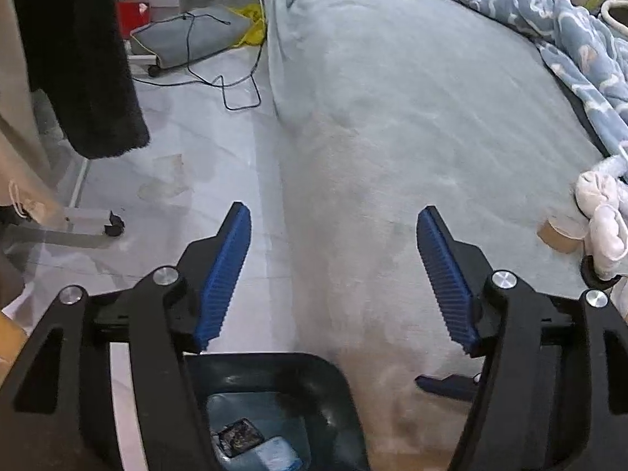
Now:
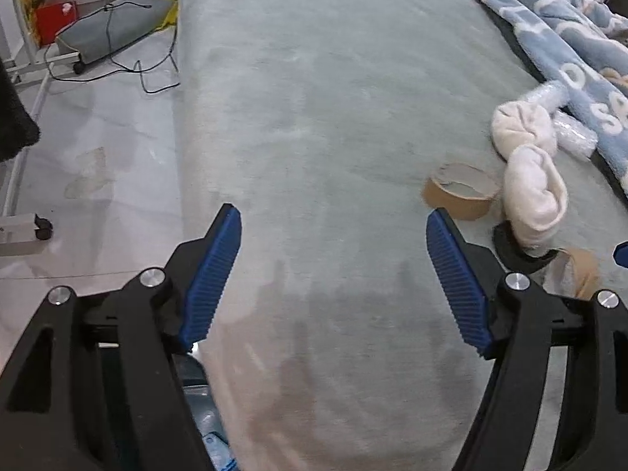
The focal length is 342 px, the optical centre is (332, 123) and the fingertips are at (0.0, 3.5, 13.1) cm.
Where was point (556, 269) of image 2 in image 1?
[617, 289]
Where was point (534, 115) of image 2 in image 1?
[606, 182]
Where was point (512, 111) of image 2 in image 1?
[591, 178]
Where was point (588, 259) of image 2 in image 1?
out of view
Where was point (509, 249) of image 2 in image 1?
[588, 275]
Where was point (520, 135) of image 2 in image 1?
[597, 196]
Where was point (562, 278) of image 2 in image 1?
[620, 296]
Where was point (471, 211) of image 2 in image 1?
[570, 247]
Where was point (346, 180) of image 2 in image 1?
[492, 221]
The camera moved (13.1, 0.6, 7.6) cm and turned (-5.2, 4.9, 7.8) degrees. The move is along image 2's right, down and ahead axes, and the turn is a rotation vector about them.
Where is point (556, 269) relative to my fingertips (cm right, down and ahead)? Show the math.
Match in image 1: (617, 289)
Lens distortion: too large to triangulate
Depth by eye ≈ 18.5 cm
Right of the camera ≈ 15.6 cm
Down from the camera ≈ 10.1 cm
From the fingertips = (right, down, depth) - fingertips = (15.6, 10.1, 18.5) - (0.0, 3.5, 13.1) = (15.6, 6.6, 5.4) cm
Between the fingers? no
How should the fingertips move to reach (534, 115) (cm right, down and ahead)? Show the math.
Match in image 1: (606, 182)
Lens distortion: too large to triangulate
Depth by eye ≈ 27.3 cm
Right of the camera ≈ 18.4 cm
Down from the camera ≈ -0.8 cm
From the fingertips = (right, down, depth) - fingertips = (18.4, -0.8, 27.3) - (0.0, 3.5, 13.1) = (18.4, -4.3, 14.2) cm
Between the fingers? no
